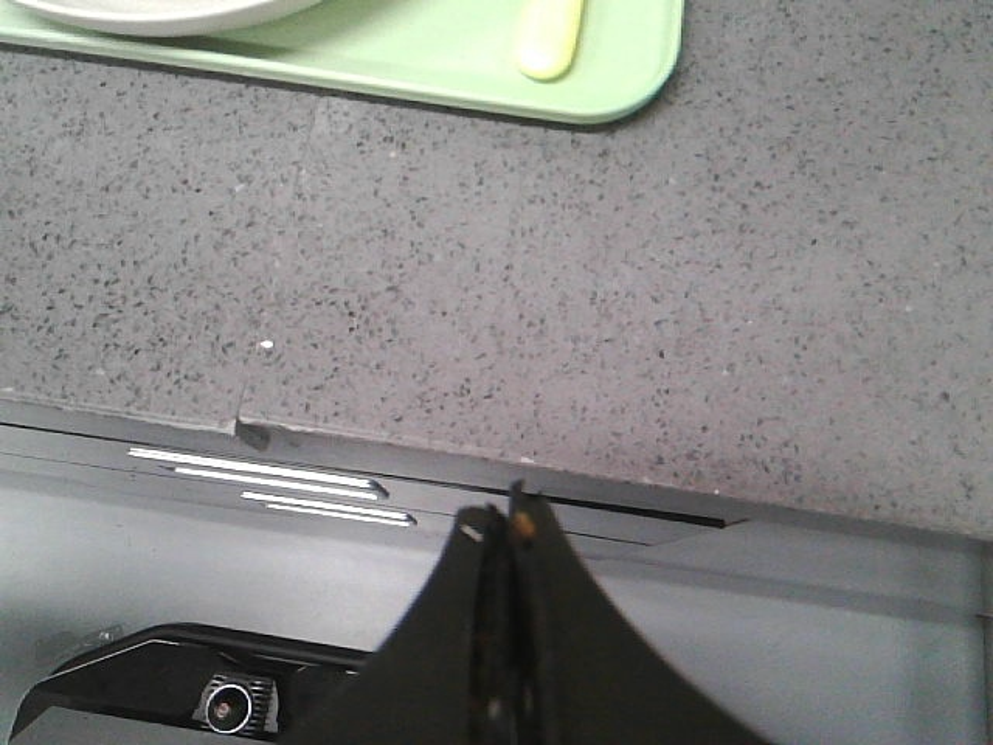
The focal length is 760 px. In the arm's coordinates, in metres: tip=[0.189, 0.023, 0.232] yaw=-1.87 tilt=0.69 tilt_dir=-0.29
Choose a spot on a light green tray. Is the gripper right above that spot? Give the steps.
Light green tray: at (415, 50)
Going straight down, the gripper lands at: (514, 592)
Gap right in the picture ≈ -0.032 m
Gap up in the picture ≈ 0.197 m
Picture right, in the arm's axes = (cos(yaw), sin(yaw)) = (cos(-1.87), sin(-1.87)) = (-0.295, -0.956)
Picture up, in the arm's axes = (-sin(yaw), cos(yaw)) = (0.956, -0.295)
Move = gap right * picture right + gap up * picture up = -0.032 * (-0.295, -0.956) + 0.197 * (0.956, -0.295) = (0.198, -0.028) m
Goal = tip + move = (0.189, 0.023) + (0.198, -0.028) = (0.387, -0.005) m
Length of the move = sqrt(0.198^2 + (-0.028)^2) = 0.200 m
Lined up (within 0.02 m)? 0.200 >= 0.02, so no
